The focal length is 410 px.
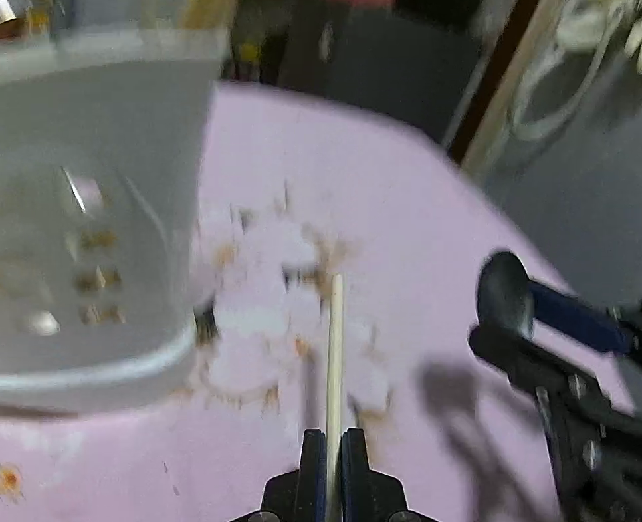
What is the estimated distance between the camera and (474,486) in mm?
157

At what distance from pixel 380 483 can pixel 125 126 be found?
0.398ft

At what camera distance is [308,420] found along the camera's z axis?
0.530 ft

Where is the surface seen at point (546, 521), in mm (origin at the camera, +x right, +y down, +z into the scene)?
(113, 122, 148)

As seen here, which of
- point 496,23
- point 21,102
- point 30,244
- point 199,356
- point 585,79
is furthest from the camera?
point 496,23

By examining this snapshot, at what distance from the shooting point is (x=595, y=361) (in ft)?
0.840

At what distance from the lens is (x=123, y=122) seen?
0.353ft

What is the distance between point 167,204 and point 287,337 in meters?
0.089

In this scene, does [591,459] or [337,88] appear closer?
[591,459]

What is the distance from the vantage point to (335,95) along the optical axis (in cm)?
119.6

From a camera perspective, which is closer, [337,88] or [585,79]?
[585,79]

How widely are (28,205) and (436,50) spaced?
4.401 feet

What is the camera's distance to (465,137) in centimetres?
105.8

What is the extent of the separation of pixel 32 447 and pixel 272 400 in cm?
10.6

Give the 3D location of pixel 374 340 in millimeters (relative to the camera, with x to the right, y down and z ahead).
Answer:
(28, 42, 212)

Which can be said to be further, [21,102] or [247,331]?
[247,331]

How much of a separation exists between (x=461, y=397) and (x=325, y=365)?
76 millimetres

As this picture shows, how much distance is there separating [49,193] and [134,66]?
0.046m

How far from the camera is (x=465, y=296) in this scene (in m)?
0.266

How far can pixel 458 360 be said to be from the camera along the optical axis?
0.218 meters

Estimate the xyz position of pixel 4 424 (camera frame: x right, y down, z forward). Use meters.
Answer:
(-0.132, 0.060, 0.121)

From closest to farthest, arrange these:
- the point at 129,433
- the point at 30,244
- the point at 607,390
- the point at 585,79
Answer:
the point at 30,244 → the point at 129,433 → the point at 607,390 → the point at 585,79

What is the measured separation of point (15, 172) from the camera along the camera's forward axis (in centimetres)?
9.7
